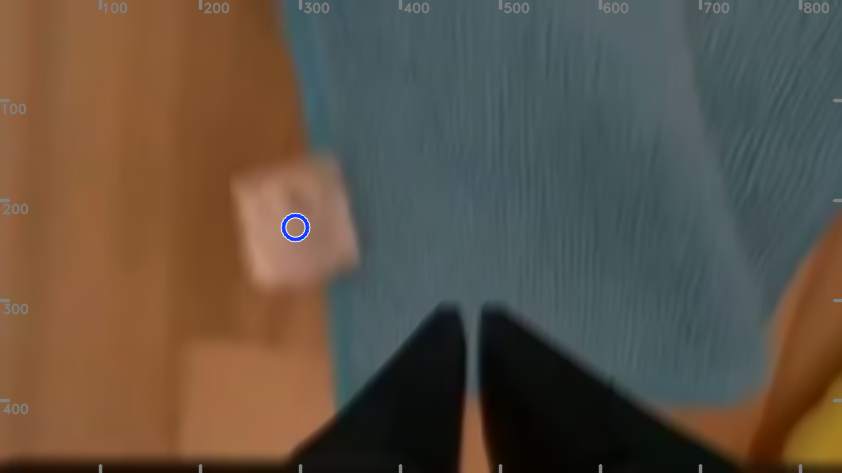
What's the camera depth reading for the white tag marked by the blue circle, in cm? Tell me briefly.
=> It's about 12.7 cm away.
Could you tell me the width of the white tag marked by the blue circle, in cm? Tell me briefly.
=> It's about 2.3 cm across.
